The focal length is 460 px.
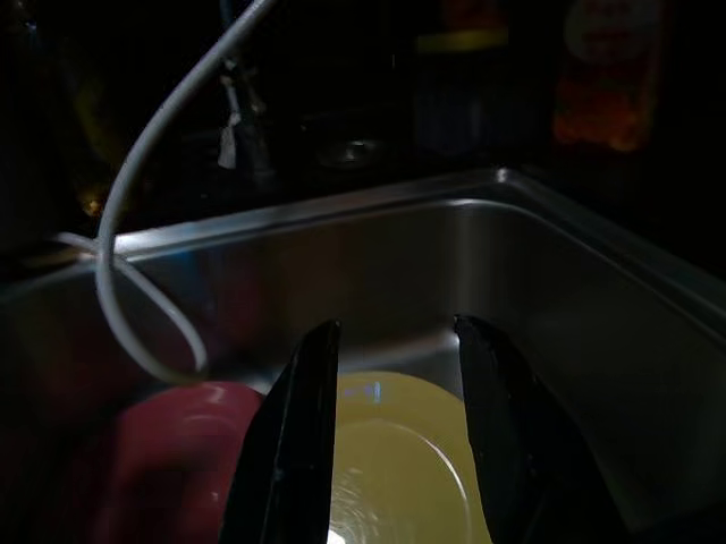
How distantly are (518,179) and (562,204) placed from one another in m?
0.07

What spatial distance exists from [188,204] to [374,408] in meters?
0.28

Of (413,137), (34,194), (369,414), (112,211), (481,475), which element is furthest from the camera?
(413,137)

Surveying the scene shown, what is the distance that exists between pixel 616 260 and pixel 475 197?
166mm

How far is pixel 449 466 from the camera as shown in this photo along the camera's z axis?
0.992ft

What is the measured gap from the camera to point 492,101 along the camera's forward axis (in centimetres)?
47.8

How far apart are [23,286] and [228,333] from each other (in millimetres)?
183

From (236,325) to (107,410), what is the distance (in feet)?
0.50

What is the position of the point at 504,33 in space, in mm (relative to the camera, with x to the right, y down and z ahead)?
(139, -230, 449)

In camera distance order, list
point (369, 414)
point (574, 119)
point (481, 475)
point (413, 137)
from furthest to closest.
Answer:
point (413, 137) > point (574, 119) > point (369, 414) > point (481, 475)

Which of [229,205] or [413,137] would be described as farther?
[413,137]

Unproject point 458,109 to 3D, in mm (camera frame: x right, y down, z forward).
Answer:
(101, -165, 480)

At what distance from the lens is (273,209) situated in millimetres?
459

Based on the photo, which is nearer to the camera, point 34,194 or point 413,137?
point 34,194

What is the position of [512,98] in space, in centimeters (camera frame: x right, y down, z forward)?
(15.7, -17.7, 48.0)

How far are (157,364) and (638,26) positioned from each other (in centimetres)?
48.1

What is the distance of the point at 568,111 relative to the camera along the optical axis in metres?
0.46

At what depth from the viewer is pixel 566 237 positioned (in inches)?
14.90

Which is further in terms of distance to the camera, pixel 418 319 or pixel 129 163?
pixel 418 319

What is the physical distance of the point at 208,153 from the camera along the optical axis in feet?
1.63

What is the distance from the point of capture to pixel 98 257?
0.29 m

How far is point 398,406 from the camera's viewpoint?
0.35 metres

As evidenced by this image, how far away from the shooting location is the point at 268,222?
1.479ft
